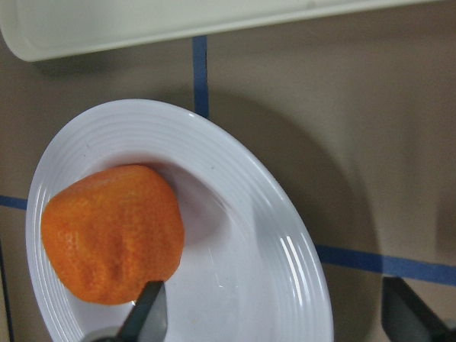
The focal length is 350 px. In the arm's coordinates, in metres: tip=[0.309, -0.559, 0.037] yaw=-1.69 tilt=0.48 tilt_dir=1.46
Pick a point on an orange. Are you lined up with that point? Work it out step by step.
Orange: pixel (112, 231)
Where the gripper would land: (285, 275)
Error right in the picture ≈ -0.076 m
Error up in the picture ≈ 0.023 m
Picture right, in the arm's axes = (cos(yaw), sin(yaw)) = (cos(-1.69), sin(-1.69)) = (-0.119, -0.993)
Picture up, in the arm's axes = (-sin(yaw), cos(yaw)) = (0.993, -0.119)
Move = error right × picture right + error up × picture up = -0.076 × (-0.119, -0.993) + 0.023 × (0.993, -0.119) = (0.032, 0.073) m
New position = tip + move = (0.309, -0.559) + (0.032, 0.073) = (0.341, -0.486) m
Length of the move = √(0.032² + 0.073²) = 0.080 m
Lined up (within 0.02 m)? 0.080 ≥ 0.02, so no
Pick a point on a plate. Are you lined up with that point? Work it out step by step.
Plate: pixel (248, 282)
Where the gripper would land: (285, 275)
Error right in the picture ≈ -0.029 m
Error up in the picture ≈ -0.017 m
Picture right, in the arm's axes = (cos(yaw), sin(yaw)) = (cos(-1.69), sin(-1.69)) = (-0.119, -0.993)
Picture up, in the arm's axes = (-sin(yaw), cos(yaw)) = (0.993, -0.119)
Move = error right × picture right + error up × picture up = -0.029 × (-0.119, -0.993) + (-0.017) × (0.993, -0.119) = (-0.013, 0.031) m
New position = tip + move = (0.309, -0.559) + (-0.013, 0.031) = (0.296, -0.528) m
Length of the move = √((-0.013)² + 0.031²) = 0.034 m
Lined up (within 0.02 m)? 0.034 ≥ 0.02, so no
